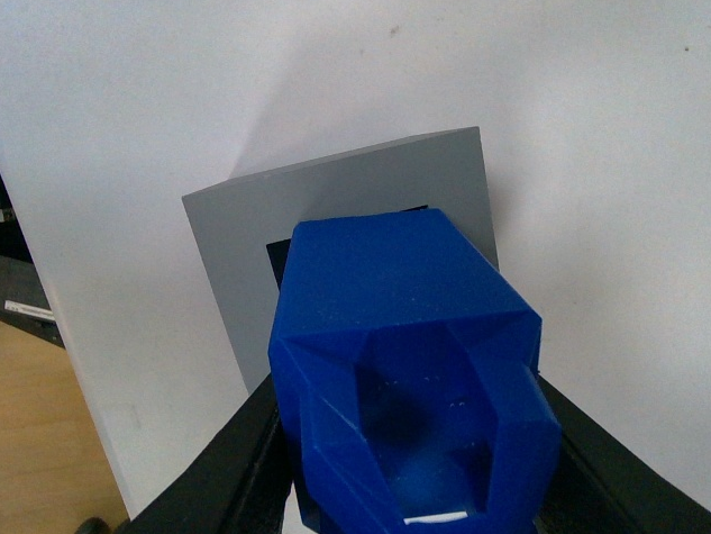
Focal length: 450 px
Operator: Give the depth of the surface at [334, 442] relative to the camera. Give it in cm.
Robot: 6.1 cm
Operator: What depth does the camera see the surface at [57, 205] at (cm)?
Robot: 19.6 cm
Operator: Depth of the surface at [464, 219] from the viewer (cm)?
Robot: 13.4 cm
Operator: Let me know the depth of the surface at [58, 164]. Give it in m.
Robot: 0.192 m
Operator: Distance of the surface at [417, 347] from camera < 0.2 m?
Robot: yes
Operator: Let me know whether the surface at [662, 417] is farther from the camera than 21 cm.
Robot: yes
